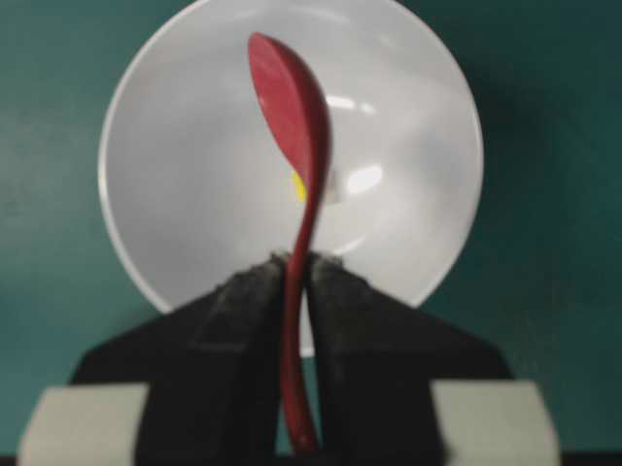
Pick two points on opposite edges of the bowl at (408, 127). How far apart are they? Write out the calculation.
Actual size ≈ 14.9 cm
Edge pixels: (98, 158), (482, 148)
Size in pixels = √((482 - 98)² + (158 - 148)²) = 384 px
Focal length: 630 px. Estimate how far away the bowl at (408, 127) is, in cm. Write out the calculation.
Depth = focal length × actual size / size in pixels = 630 × 14.9 / 384 = 24.4 cm
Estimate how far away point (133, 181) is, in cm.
26.4
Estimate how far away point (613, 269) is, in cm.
28.1
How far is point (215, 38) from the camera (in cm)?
26.1
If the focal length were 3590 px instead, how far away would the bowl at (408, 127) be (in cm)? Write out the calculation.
Depth = focal length × actual size / size in pixels = 3590 × 14.9 / 384 = 139.3 cm
